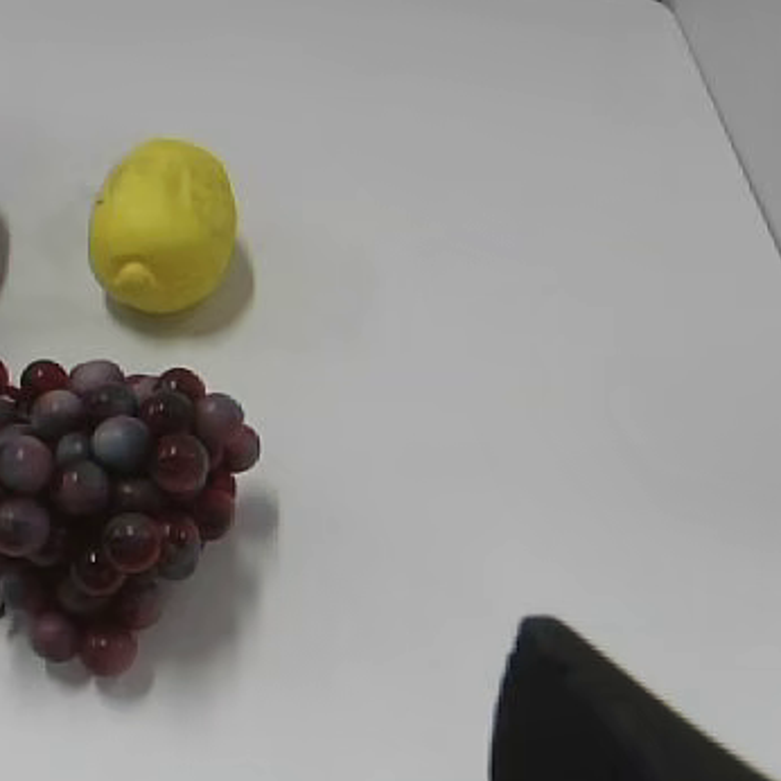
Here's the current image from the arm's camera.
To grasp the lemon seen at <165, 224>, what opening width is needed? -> 62 millimeters
